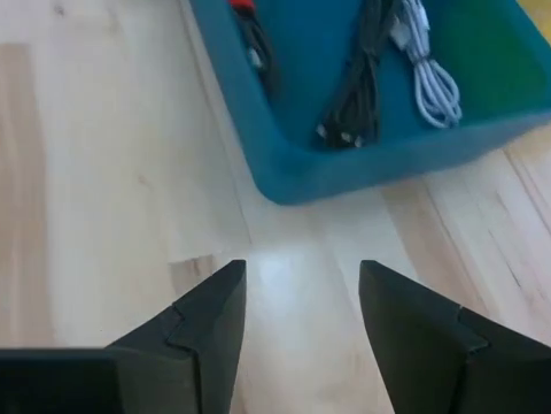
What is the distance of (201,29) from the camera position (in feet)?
0.818

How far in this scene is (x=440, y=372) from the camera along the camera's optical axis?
66 mm

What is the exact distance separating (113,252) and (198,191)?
55 mm

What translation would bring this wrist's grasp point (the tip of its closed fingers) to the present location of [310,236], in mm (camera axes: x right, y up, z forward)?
(11, 2, 105)

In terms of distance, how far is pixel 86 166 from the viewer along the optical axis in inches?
7.89

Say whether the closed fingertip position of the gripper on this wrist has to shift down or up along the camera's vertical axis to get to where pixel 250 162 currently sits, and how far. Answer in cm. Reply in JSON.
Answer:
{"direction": "up", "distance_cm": 4.3}

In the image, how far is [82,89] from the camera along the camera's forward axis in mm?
219

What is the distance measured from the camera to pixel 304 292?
200 mm

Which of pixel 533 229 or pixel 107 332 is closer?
pixel 107 332

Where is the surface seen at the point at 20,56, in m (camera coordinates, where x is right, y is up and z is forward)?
(-0.151, 0.089, 0.218)

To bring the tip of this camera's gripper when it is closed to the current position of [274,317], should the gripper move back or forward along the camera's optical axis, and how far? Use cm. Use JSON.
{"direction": "forward", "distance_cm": 8.2}

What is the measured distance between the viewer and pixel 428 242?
232mm

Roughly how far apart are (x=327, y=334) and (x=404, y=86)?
19.0cm

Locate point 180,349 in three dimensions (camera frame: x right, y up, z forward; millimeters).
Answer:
(-15, -22, 58)

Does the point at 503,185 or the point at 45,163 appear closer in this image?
the point at 45,163

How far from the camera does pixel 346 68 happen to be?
272 mm

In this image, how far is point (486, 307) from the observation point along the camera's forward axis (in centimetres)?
22.3

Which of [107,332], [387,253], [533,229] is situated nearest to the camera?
[107,332]

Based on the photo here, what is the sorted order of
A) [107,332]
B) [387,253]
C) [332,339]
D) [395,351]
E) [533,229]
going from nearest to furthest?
[395,351] → [107,332] → [332,339] → [387,253] → [533,229]

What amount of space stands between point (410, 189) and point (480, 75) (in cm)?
9.9

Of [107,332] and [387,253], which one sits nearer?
[107,332]

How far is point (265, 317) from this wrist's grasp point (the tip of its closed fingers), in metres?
0.090

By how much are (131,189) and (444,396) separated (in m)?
0.178

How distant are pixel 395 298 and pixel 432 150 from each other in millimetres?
150

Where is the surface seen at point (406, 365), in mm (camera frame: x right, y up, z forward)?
(28, -33, 79)

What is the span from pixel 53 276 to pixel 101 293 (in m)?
0.024

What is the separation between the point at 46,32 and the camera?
0.229m
